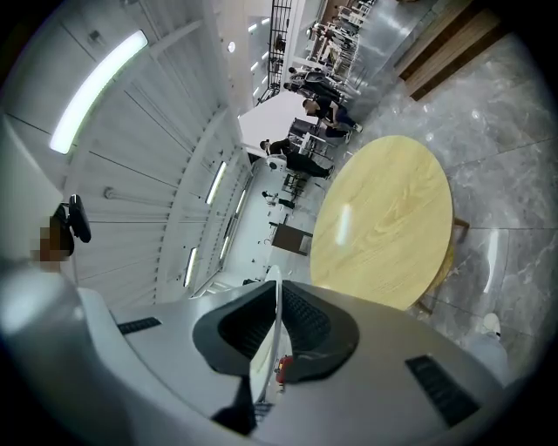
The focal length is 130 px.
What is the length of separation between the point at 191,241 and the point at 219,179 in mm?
1943

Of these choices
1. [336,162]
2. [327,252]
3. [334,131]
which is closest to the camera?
[327,252]

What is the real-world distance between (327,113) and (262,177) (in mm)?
2927

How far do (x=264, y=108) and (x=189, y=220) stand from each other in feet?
15.830

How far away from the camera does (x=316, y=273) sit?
1.662 feet

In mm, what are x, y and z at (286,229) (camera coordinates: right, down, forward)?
(133, 187, 2487)

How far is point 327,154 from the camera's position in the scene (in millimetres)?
3136

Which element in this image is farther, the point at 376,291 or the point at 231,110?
the point at 231,110

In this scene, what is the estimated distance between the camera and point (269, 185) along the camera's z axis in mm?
4430

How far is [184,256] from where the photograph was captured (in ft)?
10.258

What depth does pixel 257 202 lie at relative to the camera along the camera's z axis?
4.491 m

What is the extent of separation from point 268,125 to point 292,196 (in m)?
2.675

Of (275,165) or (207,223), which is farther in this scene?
(207,223)

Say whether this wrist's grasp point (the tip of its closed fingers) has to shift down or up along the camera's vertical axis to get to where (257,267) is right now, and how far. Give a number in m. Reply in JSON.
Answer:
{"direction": "down", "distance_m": 1.680}

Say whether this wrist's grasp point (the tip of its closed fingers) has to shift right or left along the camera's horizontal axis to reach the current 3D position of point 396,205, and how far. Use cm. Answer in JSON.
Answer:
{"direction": "right", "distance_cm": 26.5}

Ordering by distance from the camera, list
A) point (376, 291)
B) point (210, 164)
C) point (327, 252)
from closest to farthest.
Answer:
point (376, 291), point (327, 252), point (210, 164)

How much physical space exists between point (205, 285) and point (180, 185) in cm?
414.6

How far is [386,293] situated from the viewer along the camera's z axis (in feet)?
0.635

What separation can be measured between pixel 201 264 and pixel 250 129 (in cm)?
511.8

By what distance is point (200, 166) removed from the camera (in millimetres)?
2631

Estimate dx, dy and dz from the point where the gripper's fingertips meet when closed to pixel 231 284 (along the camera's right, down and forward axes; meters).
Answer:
(-1.797, 2.392, 4.422)

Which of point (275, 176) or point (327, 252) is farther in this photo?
point (275, 176)

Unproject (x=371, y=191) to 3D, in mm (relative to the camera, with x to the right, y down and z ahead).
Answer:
(265, -82, 330)

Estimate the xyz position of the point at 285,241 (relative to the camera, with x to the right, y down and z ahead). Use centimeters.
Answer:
(11.7, 41.8, 247.0)

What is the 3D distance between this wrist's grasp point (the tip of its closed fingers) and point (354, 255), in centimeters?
31.3

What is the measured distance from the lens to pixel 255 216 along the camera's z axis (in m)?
4.517

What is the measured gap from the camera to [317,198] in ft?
9.742
